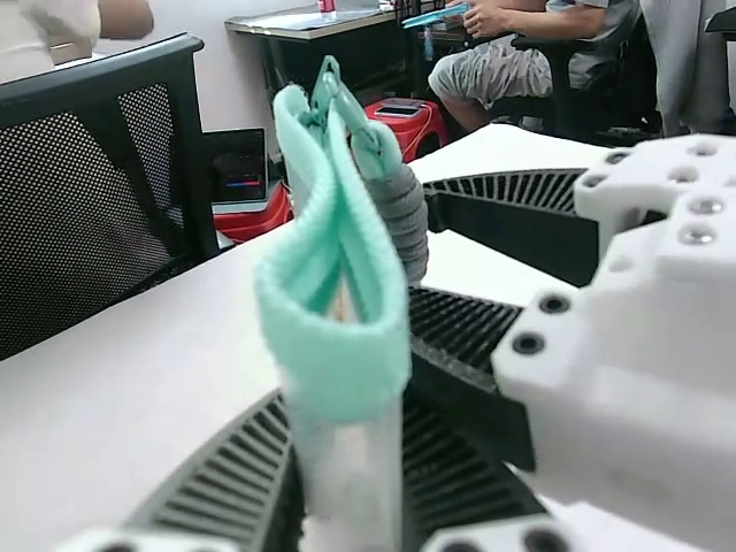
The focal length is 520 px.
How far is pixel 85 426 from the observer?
0.331 m

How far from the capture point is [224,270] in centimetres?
44.8

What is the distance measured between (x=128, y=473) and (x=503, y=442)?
268 mm

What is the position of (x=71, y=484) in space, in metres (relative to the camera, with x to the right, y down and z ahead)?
(-0.170, 0.120, 0.297)

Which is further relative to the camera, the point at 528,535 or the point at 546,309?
the point at 546,309

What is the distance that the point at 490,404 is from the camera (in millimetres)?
101

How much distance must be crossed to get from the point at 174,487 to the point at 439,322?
0.063 metres

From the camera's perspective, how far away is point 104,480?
0.975 feet

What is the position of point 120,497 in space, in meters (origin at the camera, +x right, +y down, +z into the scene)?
(-0.137, 0.122, 0.287)

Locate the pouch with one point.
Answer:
(335,312)

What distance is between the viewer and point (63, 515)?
282 mm

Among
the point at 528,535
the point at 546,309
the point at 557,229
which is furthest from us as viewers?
the point at 557,229

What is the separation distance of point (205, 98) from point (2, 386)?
2.294 metres

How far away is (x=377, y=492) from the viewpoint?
0.093 meters

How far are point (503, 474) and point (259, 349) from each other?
0.292 m

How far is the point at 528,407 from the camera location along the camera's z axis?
0.096 metres

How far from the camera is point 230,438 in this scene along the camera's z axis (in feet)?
0.327

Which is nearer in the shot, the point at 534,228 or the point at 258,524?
the point at 258,524
